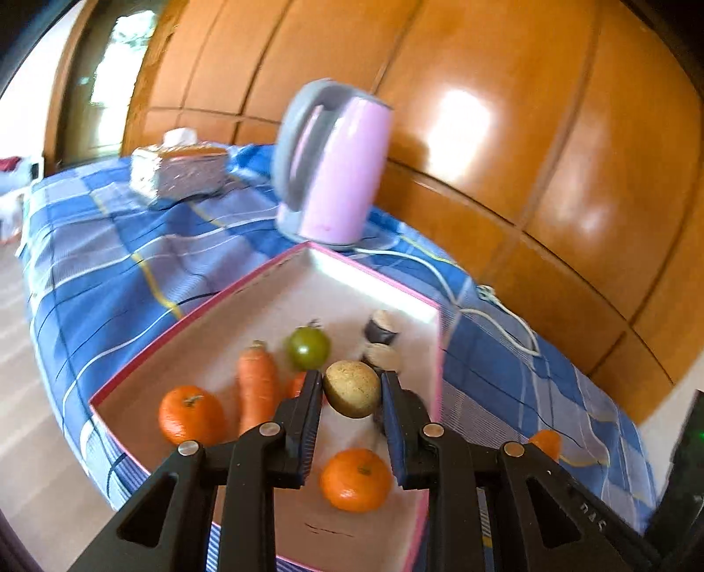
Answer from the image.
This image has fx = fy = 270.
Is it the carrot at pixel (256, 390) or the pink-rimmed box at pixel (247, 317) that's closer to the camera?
The carrot
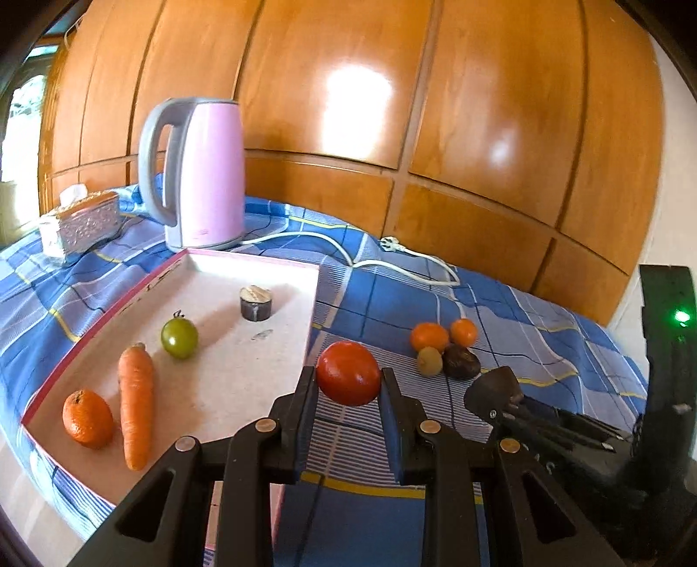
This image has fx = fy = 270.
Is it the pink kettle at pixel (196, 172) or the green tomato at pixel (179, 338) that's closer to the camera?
The green tomato
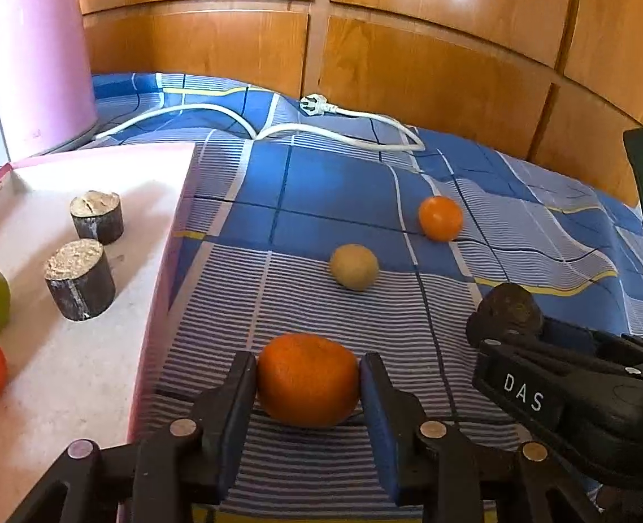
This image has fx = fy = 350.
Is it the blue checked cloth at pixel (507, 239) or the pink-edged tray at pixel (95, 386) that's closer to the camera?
The pink-edged tray
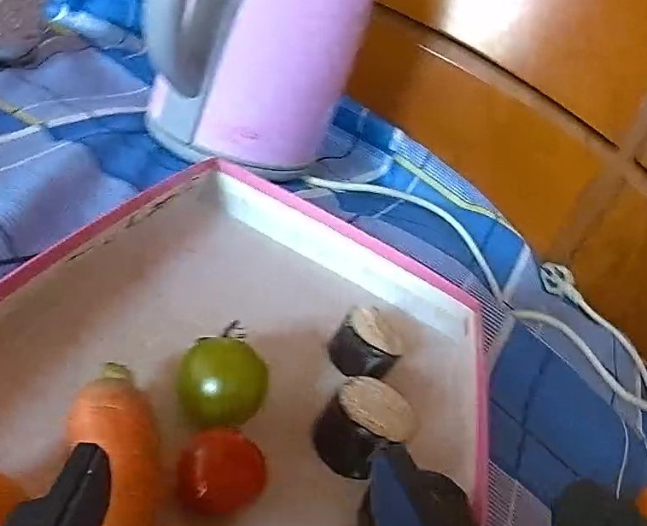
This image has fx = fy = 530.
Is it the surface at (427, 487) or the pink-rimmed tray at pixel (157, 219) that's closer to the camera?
The surface at (427, 487)
